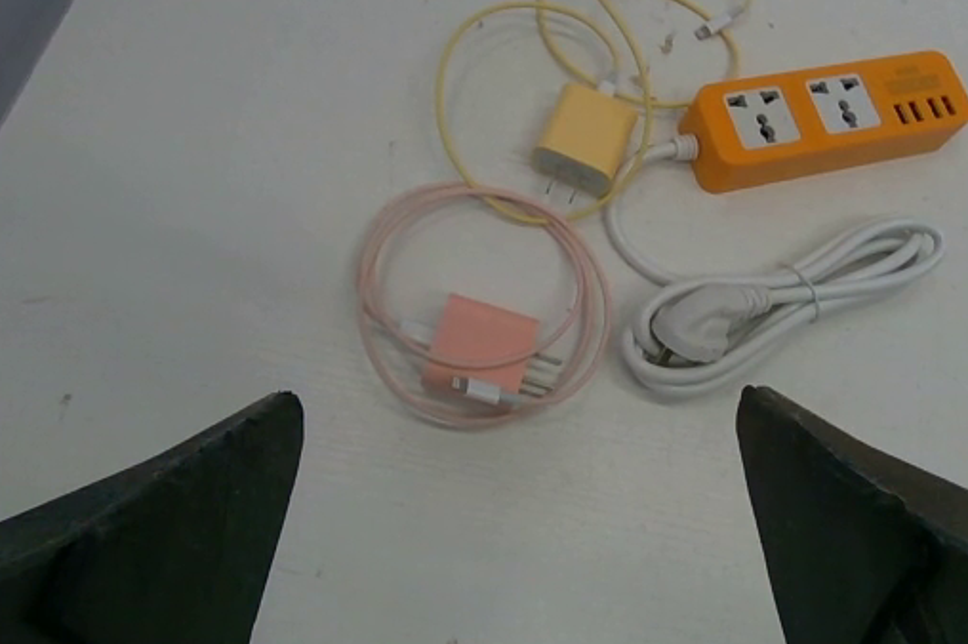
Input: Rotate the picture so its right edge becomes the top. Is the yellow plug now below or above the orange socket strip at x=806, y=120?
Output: below
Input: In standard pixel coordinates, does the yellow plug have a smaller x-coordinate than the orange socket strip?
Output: yes
